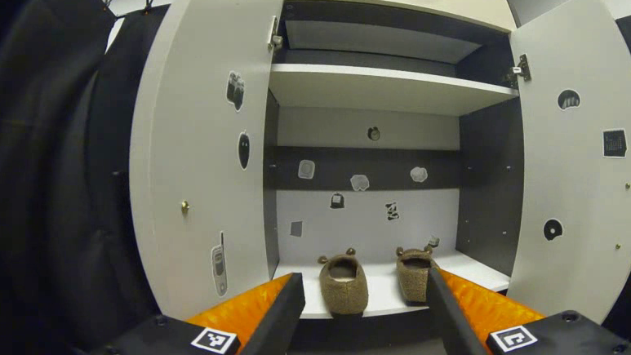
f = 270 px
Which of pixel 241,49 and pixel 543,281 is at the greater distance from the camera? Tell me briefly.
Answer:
Pixel 543,281 is further away.
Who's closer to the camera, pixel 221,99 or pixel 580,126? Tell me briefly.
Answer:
It's pixel 221,99.
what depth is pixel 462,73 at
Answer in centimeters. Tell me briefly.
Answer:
Pixel 462,73 sits about 60.1 centimeters away.
